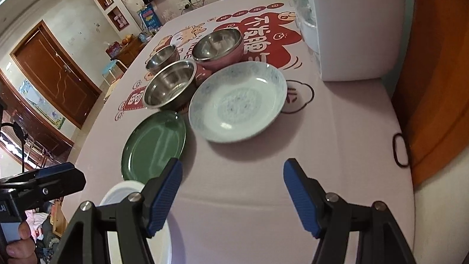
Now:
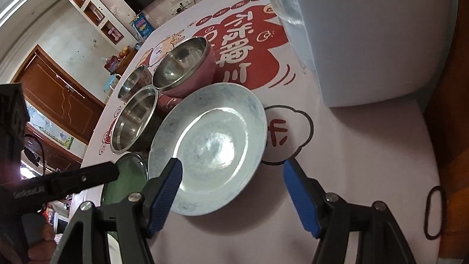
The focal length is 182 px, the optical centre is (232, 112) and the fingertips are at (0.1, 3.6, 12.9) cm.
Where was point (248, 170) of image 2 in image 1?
[270, 117]
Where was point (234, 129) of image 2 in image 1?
[260, 92]
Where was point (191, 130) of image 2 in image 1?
[224, 92]
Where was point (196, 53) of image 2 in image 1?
[229, 40]
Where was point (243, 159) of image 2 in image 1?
[266, 110]
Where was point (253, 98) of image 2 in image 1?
[275, 72]
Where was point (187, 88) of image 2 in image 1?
[221, 64]
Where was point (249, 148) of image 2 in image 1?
[272, 102]
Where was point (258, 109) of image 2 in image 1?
[279, 78]
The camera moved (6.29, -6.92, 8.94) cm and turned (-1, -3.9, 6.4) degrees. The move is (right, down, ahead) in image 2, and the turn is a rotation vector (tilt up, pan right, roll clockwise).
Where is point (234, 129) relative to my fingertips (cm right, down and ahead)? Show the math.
Match in image 1: (260, 92)
Lens distortion: small
Without the rotation = (260, 92) rotated by (1, 3.9, -6.4) degrees = (270, 85)
Shift in y = 85 - 129 = -44 px
Pixels from centre = 85 - 112 = -27 px
Depth = (focal length · move down - pixels from centre · move ahead) / shift = (182 · (-6.92) - (-27) · 8.94) / (-44) = (-1259.44 - (-241.38)) / (-44) = -1018.06 / (-44) = 23.1 cm
Right of the camera = (x - centre x) · depth / focal length = (234 - 232) · 23.1 / 182 = 0.3 cm
Down from the camera = (y - centre y) · depth / focal length = (129 - 112) · 23.1 / 182 = 2.2 cm
Offset = (right, down, depth) - fingertips = (0.3, 2.2, 23.1) - (0.1, 3.6, 12.9) = (0.2, -1.4, 10.2) cm
Between the fingers? no
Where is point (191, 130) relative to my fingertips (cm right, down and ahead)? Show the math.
Match in image 1: (224, 92)
Lens distortion: small
Without the rotation = (224, 92) rotated by (1, 3.9, -6.4) degrees = (234, 89)
Shift in x = 234 - 191 = 43 px
Pixels from centre = 234 - 232 = 2 px
Depth = (focal length · move right - pixels from centre · move ahead) / shift = (182 · 6.29 - 2 · 8.94) / 43 = (1144.78 - 17.88) / 43 = 1126.9 / 43 = 26.2 cm
Right of the camera ≈ -6.1 cm
Down from the camera ≈ 2.6 cm
Offset = (right, down, depth) - fingertips = (-6.1, 2.6, 26.2) - (0.1, 3.6, 12.9) = (-6.2, -1.0, 13.3) cm
Between the fingers? no
